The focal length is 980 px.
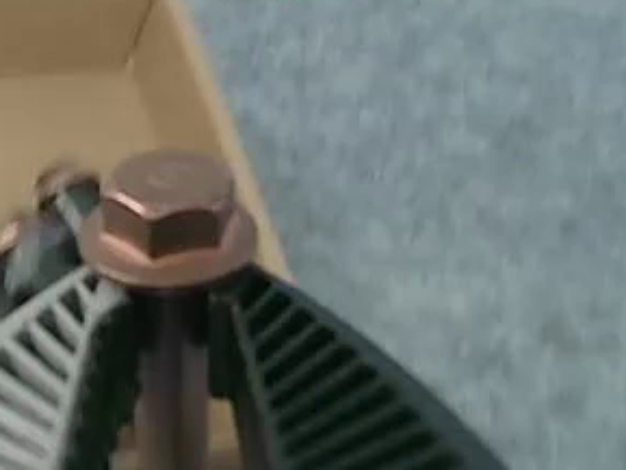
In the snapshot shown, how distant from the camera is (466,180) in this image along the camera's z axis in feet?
1.11

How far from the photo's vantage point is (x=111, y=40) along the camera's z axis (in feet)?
1.01

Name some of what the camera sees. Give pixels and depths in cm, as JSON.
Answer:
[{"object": "bolt", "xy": [167, 222], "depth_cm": 11.2}]

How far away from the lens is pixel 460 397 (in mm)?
288

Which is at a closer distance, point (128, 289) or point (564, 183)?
point (128, 289)

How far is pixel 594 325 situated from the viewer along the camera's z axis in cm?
31.7

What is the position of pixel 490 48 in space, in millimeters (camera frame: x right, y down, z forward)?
(70, -73, 383)

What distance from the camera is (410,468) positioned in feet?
0.30

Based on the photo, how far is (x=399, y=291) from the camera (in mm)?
305

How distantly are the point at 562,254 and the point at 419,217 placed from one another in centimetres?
5.0

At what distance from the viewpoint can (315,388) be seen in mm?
102

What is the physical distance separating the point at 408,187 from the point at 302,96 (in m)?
0.05

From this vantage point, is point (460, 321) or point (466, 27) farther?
point (466, 27)

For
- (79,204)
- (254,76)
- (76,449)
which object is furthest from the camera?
(254,76)

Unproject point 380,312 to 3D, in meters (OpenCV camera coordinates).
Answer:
(0.020, 0.023, 0.298)

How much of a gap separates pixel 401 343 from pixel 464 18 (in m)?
0.16

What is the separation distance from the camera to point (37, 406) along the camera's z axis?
0.10 m
